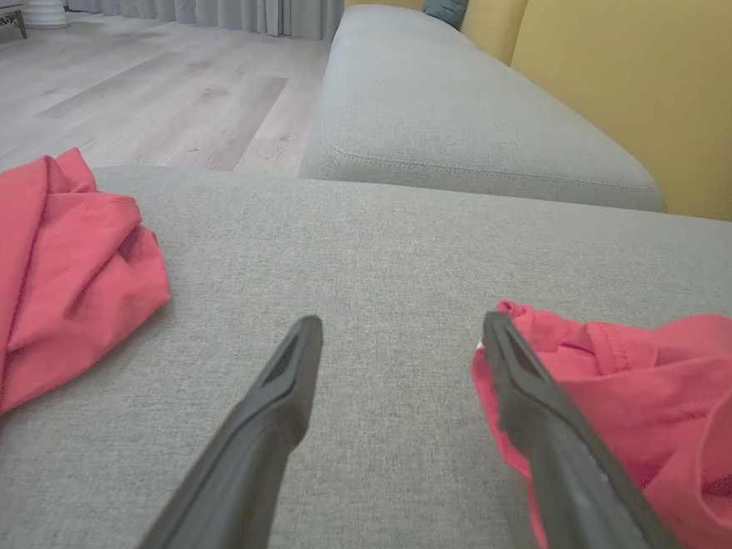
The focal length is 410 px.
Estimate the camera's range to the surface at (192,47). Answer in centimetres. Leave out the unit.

259.7

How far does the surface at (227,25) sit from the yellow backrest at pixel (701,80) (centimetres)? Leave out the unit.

356.8

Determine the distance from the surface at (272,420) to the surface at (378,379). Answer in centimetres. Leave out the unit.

12.6

